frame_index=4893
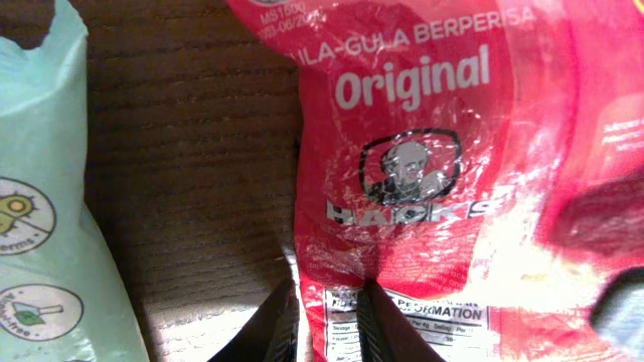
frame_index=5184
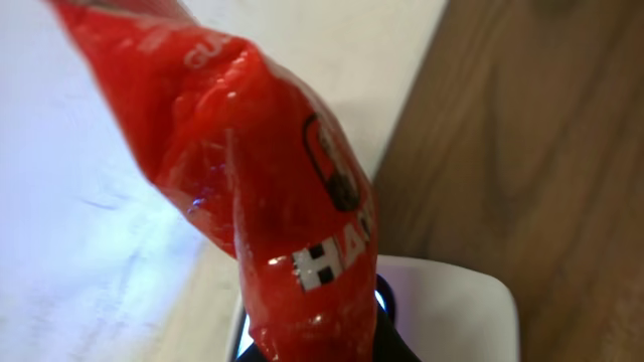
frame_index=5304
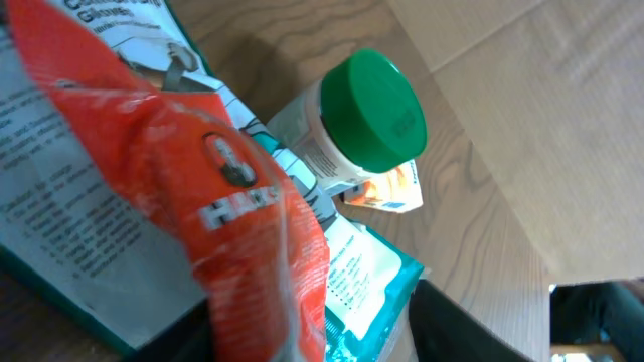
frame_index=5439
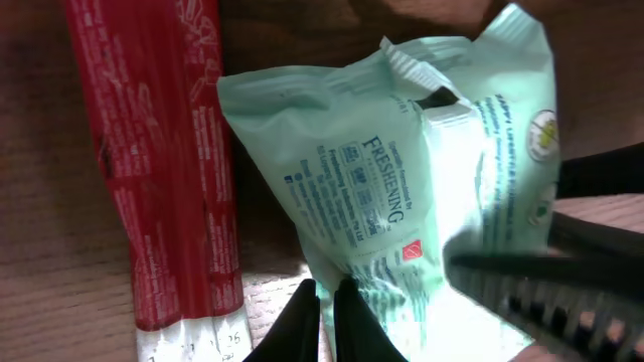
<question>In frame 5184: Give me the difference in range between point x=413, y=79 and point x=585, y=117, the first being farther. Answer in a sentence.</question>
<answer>With point x=585, y=117 set to zero depth, point x=413, y=79 sits at 101 mm.</answer>
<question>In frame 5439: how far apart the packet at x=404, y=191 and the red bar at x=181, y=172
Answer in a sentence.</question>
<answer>A string stretched from the packet at x=404, y=191 to the red bar at x=181, y=172 would measure 50 mm.</answer>
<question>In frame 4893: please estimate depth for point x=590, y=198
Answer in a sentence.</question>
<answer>The distance from the camera to point x=590, y=198 is 82 mm.</answer>
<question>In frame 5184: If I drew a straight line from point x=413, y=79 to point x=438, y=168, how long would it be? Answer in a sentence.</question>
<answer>The estimated distance from point x=438, y=168 to point x=413, y=79 is 87 mm.</answer>
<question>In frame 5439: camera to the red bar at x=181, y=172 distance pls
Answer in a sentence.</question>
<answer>Relative to the camera, the red bar at x=181, y=172 sits at a depth of 75 mm.</answer>
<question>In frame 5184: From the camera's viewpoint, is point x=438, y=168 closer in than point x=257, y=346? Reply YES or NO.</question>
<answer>NO</answer>
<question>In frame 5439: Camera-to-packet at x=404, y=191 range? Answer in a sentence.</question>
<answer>Along the camera's viewing axis, the packet at x=404, y=191 is 69 mm out.</answer>
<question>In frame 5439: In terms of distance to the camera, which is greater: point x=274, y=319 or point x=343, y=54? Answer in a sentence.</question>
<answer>Comparing point x=274, y=319 with point x=343, y=54, the object at greater depth is point x=274, y=319.</answer>
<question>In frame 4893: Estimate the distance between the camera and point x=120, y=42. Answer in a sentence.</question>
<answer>Measured from the camera, point x=120, y=42 is 63 mm away.</answer>
